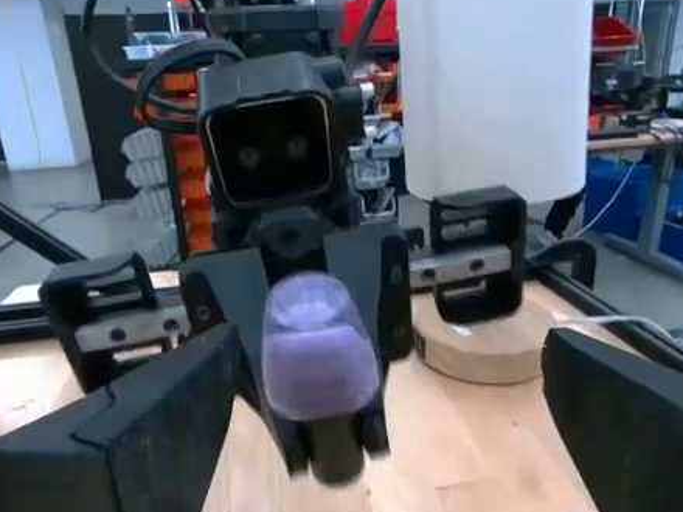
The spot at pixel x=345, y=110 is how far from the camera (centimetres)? approximately 18.7 cm
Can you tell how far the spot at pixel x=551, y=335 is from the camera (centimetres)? approximately 10.2 cm
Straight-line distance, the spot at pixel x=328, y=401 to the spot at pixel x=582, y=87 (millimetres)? approximately 375 mm
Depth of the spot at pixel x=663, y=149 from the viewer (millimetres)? approximately 2677 mm
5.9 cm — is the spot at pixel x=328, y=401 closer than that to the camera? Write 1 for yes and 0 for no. 0
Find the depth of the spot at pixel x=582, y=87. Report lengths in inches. approximately 15.2 in
